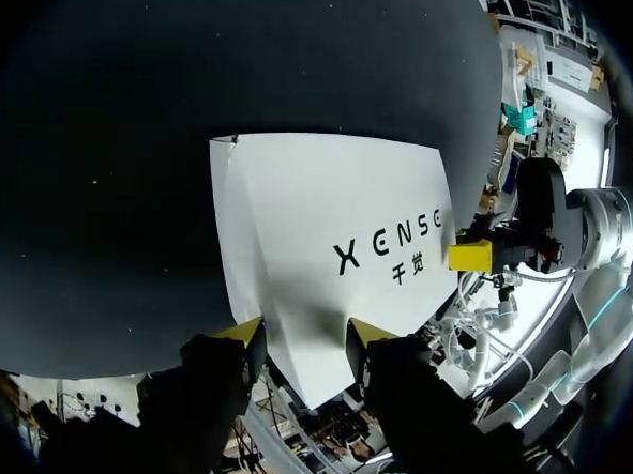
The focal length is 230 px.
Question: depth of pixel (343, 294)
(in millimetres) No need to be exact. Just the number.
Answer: 129

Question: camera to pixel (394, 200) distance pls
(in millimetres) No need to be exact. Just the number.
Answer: 153

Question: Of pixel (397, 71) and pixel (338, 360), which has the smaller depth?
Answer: pixel (338, 360)

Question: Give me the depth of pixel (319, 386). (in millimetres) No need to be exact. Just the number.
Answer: 123

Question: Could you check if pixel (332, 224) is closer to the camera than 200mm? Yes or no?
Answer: Yes.

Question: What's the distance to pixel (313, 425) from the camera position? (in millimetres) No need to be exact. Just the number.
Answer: 1171

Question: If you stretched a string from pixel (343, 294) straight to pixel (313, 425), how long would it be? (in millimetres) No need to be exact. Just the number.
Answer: 1650

